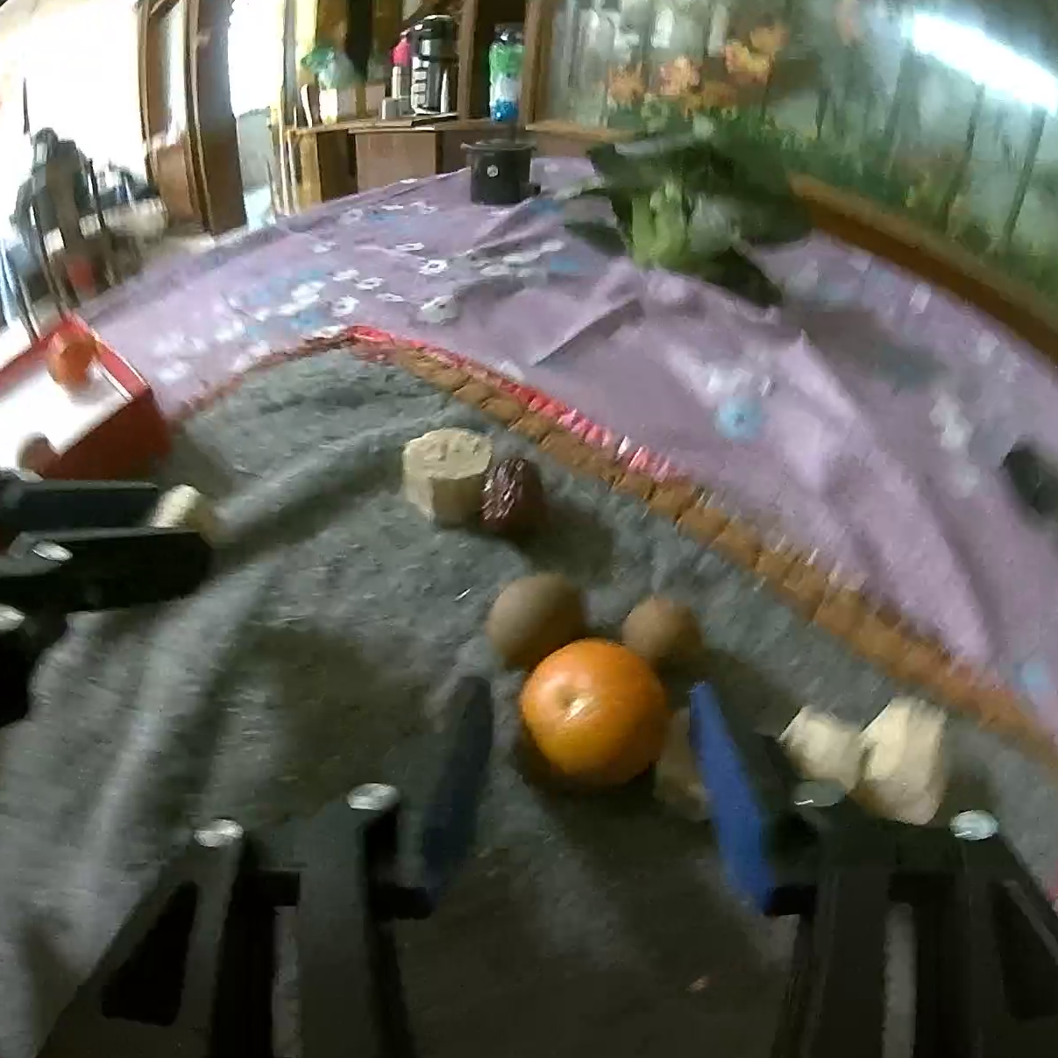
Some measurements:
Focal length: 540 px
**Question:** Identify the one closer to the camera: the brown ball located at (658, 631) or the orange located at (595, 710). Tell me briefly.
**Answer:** Going with the orange.

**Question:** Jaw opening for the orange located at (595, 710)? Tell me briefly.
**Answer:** About 3 centimetres across.

